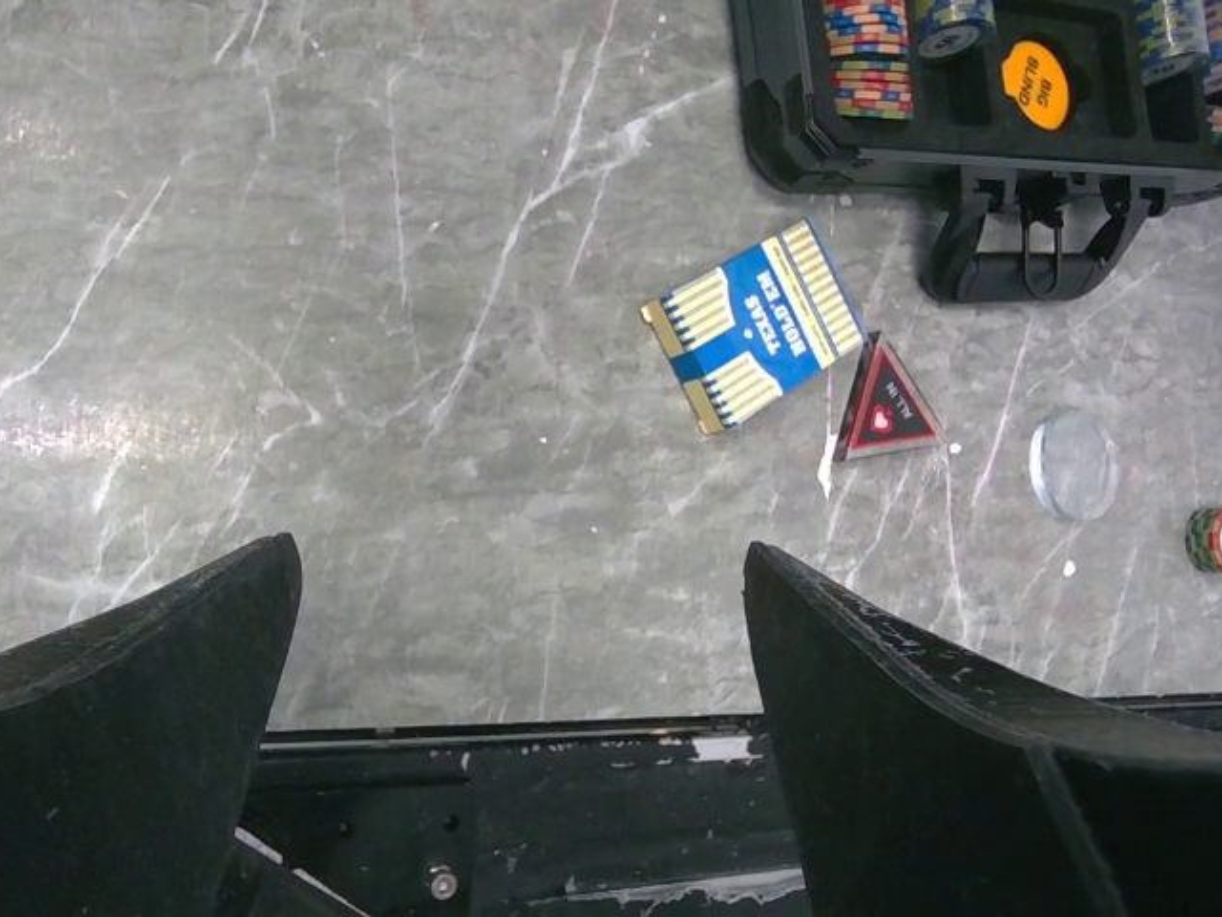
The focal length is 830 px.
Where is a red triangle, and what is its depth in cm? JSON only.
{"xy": [888, 425], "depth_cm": 41.1}
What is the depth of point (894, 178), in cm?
39.1
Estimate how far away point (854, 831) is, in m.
0.095
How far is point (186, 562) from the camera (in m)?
0.298
